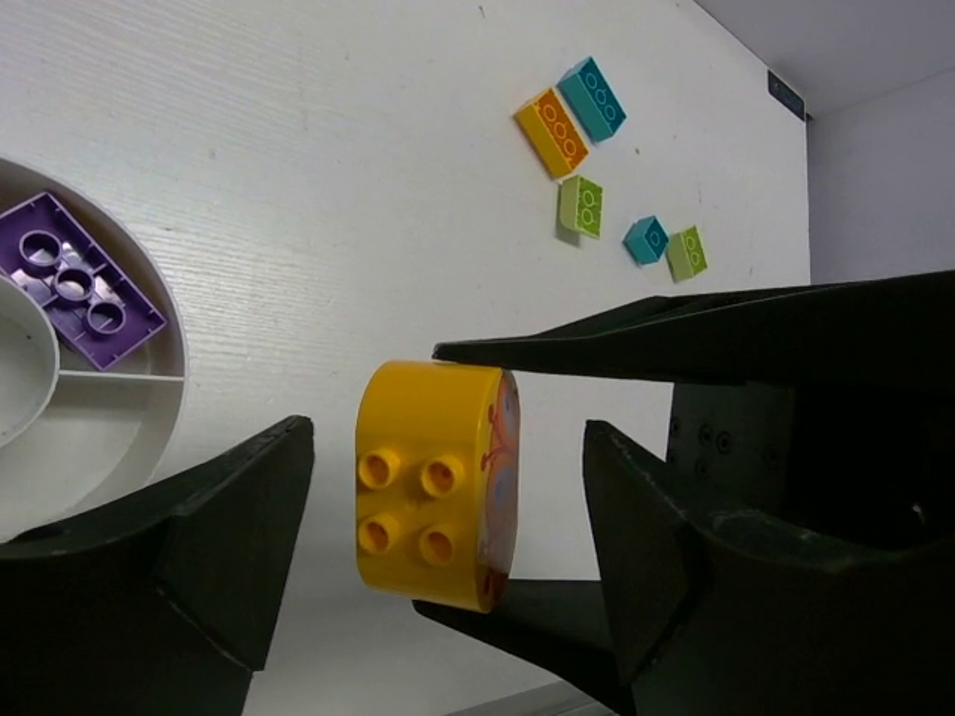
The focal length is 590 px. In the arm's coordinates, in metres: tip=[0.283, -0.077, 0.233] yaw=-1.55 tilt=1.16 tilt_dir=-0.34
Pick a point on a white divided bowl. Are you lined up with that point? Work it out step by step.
White divided bowl: at (94, 446)
Going straight down, the gripper lands at: (445, 429)
Error right in the image ≈ -0.054 m
Error up in the image ≈ -0.005 m
Image right, in the arm's axes = (cos(yaw), sin(yaw)) = (cos(-1.55), sin(-1.55)) = (0.021, -1.000)
Image up, in the arm's axes = (-sin(yaw), cos(yaw)) = (1.000, 0.021)
Move = error right × image right + error up × image up = -0.054 × (0.021, -1.000) + (-0.005) × (1.000, 0.021) = (-0.006, 0.054) m
Goal = tip + move = (0.283, -0.077) + (-0.006, 0.054) = (0.277, -0.023) m
Length of the move = √((-0.006)² + 0.054²) = 0.054 m
Lined up (within 0.02 m)? 0.054 ≥ 0.02, so no
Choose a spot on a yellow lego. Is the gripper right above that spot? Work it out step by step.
Yellow lego: at (439, 424)
Going straight down, the gripper lands at: (445, 429)
Error right in the image ≈ -0.010 m
Error up in the image ≈ 0.001 m
Image right, in the arm's axes = (cos(yaw), sin(yaw)) = (cos(-1.55), sin(-1.55)) = (0.021, -1.000)
Image up, in the arm's axes = (-sin(yaw), cos(yaw)) = (1.000, 0.021)
Move = error right × image right + error up × image up = -0.010 × (0.021, -1.000) + 0.001 × (1.000, 0.021) = (0.001, 0.010) m
Goal = tip + move = (0.283, -0.077) + (0.001, 0.010) = (0.284, -0.067) m
Length of the move = √(0.001² + 0.010²) = 0.010 m
Lined up (within 0.02 m)? 0.010 < 0.02, so yes
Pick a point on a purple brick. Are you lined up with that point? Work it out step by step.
Purple brick: at (97, 312)
Going straight down, the gripper lands at: (445, 429)
Error right in the image ≈ -0.064 m
Error up in the image ≈ 0.047 m
Image right, in the arm's axes = (cos(yaw), sin(yaw)) = (cos(-1.55), sin(-1.55)) = (0.021, -1.000)
Image up, in the arm's axes = (-sin(yaw), cos(yaw)) = (1.000, 0.021)
Move = error right × image right + error up × image up = -0.064 × (0.021, -1.000) + 0.047 × (1.000, 0.021) = (0.046, 0.065) m
Goal = tip + move = (0.283, -0.077) + (0.046, 0.065) = (0.329, -0.012) m
Length of the move = √(0.046² + 0.065²) = 0.080 m
Lined up (within 0.02 m)? 0.080 ≥ 0.02, so no
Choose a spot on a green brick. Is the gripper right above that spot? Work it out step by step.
Green brick: at (582, 197)
Going straight down, the gripper lands at: (445, 429)
Error right in the image ≈ 0.273 m
Error up in the image ≈ 0.204 m
Image right, in the arm's axes = (cos(yaw), sin(yaw)) = (cos(-1.55), sin(-1.55)) = (0.021, -1.000)
Image up, in the arm's axes = (-sin(yaw), cos(yaw)) = (1.000, 0.021)
Move = error right × image right + error up × image up = 0.273 × (0.021, -1.000) + 0.204 × (1.000, 0.021) = (0.210, -0.269) m
Goal = tip + move = (0.283, -0.077) + (0.210, -0.269) = (0.493, -0.346) m
Length of the move = √(0.210² + (-0.269)²) = 0.341 m
Lined up (within 0.02 m)? 0.341 ≥ 0.02, so no
